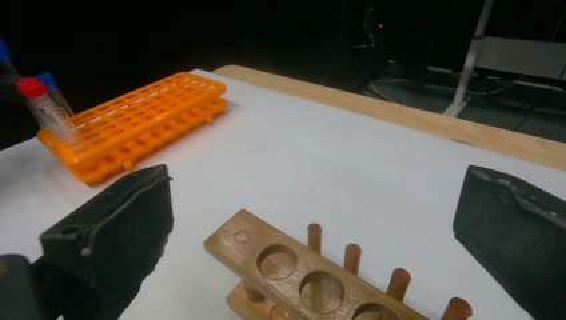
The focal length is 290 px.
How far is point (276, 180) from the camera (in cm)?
34.2
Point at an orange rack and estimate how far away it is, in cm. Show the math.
Pixel: (130, 126)
Edges: (60, 159), (225, 90)
Size in the image = √((225 − 60)² + (159 − 90)²) = 179 px
Real size ≈ 23.3 cm
Depth = focal length × real size ÷ size in the image = 290 × 23.3 ÷ 179 = 37.7 cm
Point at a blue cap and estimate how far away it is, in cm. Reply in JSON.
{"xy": [46, 78], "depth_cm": 35.8}
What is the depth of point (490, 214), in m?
0.074
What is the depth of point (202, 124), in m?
0.460
